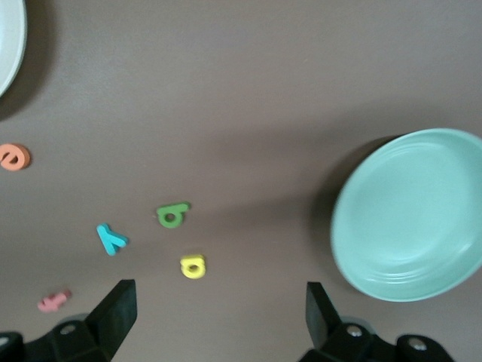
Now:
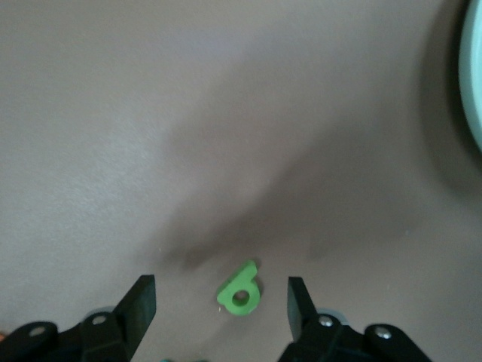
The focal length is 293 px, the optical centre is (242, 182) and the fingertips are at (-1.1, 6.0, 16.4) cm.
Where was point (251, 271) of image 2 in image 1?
[183, 207]
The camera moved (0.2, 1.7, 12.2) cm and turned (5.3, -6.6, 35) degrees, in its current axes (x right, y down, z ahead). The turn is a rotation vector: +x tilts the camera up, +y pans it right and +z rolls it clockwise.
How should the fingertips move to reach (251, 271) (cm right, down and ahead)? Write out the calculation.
Same point in image 1: (183, 207)
Lens distortion: small
Corrected for the turn = (183, 207) rotated by (-5.3, 6.6, -35) degrees = (248, 252)
Parallax in y = 252 - 271 = -19 px
Pixels from centre = 252 - 182 = 70 px
Depth = (focal length * move down - pixels from centre * move ahead) / parallax = (293 * 1.7 - 70 * 12.2) / (-19) = (498.1 - 854) / (-19) = -355.9 / (-19) = 18.7 cm
Right of the camera = (x - centre x) * depth / focal length = (251 - 242) * 18.7 / 293 = 0.6 cm
Down from the camera = (y - centre y) * depth / focal length = (271 - 182) * 18.7 / 293 = 5.7 cm
From the fingertips = (right, down, depth) - fingertips = (0.6, 5.7, 18.7) - (-1.1, 6.0, 16.4) = (1.7, -0.3, 2.3) cm
Is that point where the fingertips would close? no
